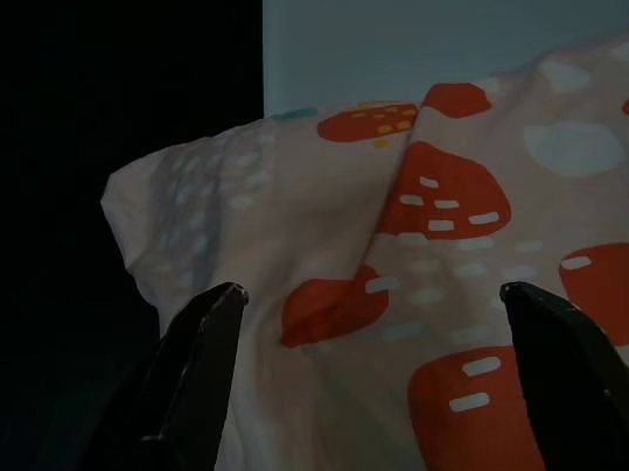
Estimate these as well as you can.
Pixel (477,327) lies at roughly 22 cm from the camera.
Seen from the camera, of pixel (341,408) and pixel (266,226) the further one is pixel (266,226).
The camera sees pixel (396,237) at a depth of 25 cm.
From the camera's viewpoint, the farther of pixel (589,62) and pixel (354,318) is pixel (589,62).
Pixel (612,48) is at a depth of 36 cm.
